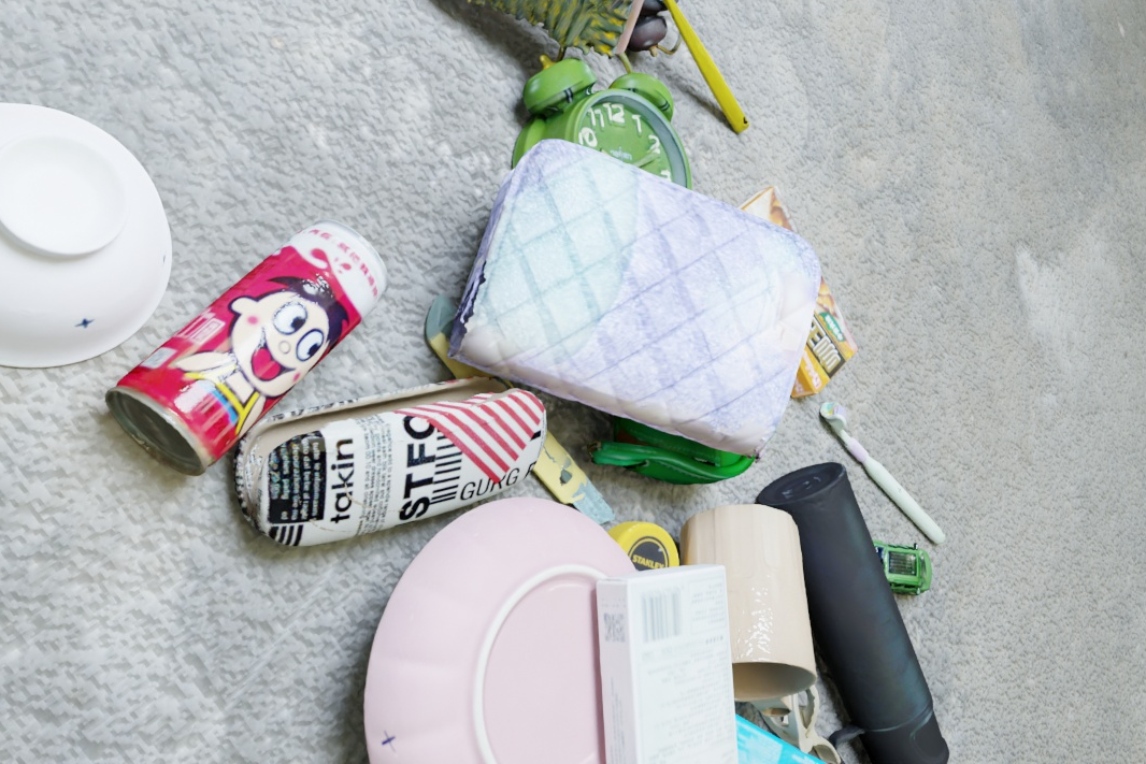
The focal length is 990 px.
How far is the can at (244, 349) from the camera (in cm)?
46.8
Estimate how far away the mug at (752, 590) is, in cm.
64.6
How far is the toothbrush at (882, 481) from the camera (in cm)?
83.9
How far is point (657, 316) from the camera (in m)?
0.531
